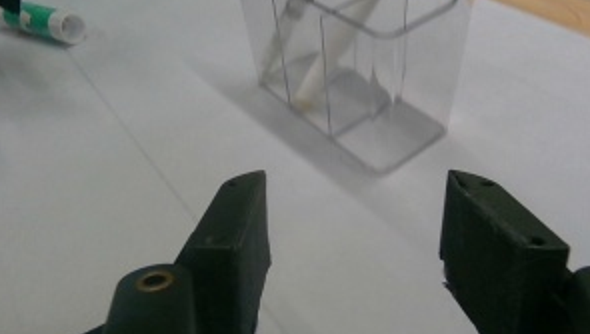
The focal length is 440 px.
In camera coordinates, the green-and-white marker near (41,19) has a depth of 375 millimeters.
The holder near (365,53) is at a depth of 191 millimeters.
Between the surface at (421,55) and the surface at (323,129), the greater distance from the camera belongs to the surface at (323,129).
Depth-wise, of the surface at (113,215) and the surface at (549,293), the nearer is the surface at (549,293).
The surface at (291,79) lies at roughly 266 millimeters from the camera.
